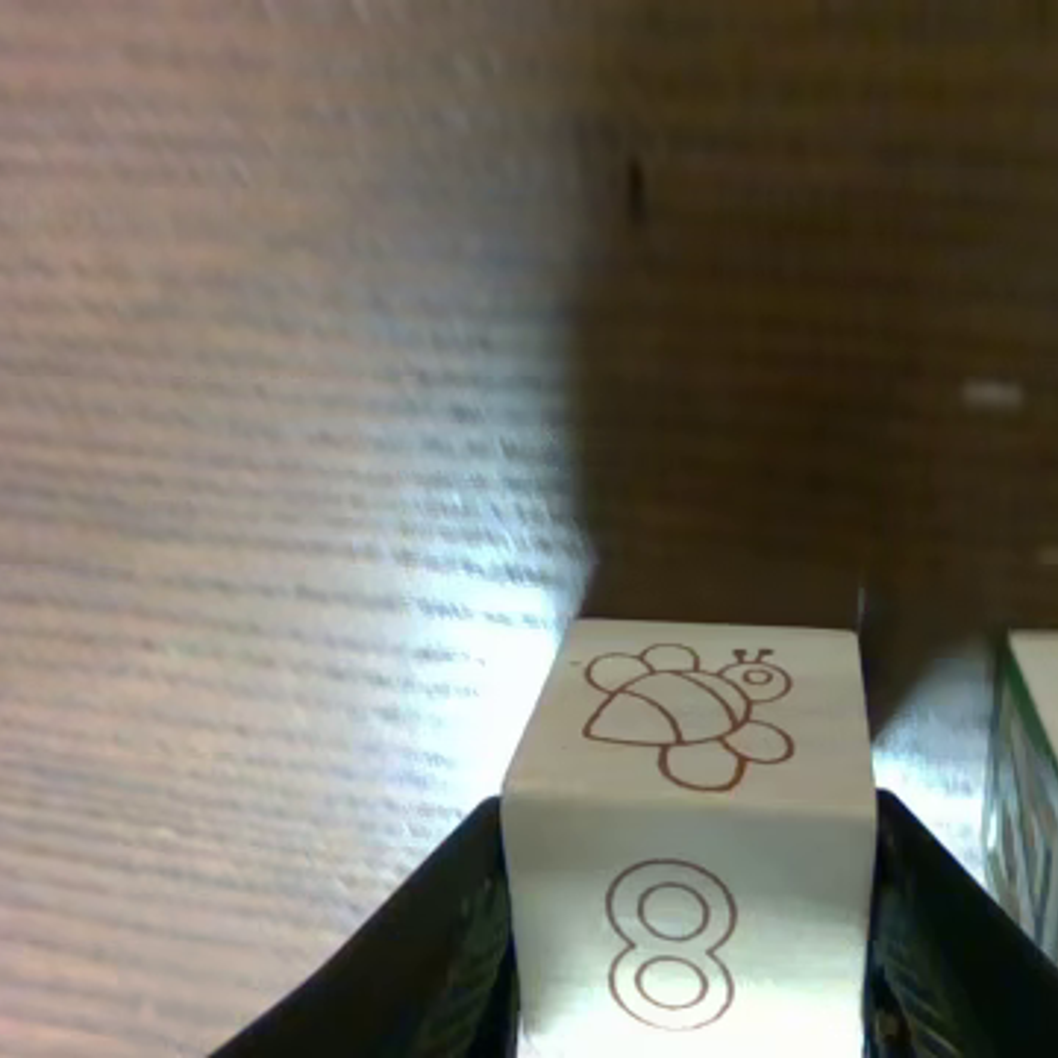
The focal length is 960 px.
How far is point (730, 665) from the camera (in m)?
0.09
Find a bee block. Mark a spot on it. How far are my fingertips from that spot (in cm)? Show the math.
Where the fingertips would meet: at (671, 875), depth ≈ 9.5 cm
Bee block: at (686, 809), depth ≈ 7.5 cm
Forward = object depth − fingertip depth = 7.5 − 9.5 = -2.0 cm
Right of the fingertips ≈ 0.1 cm
Down from the fingertips ≈ -1.2 cm
Total distance = √(forward² + right² + down²) = √((-2.0)² + 0.1² + (-1.2)²) = 2.3 cm
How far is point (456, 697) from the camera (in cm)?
10.9
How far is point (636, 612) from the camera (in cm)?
10.2
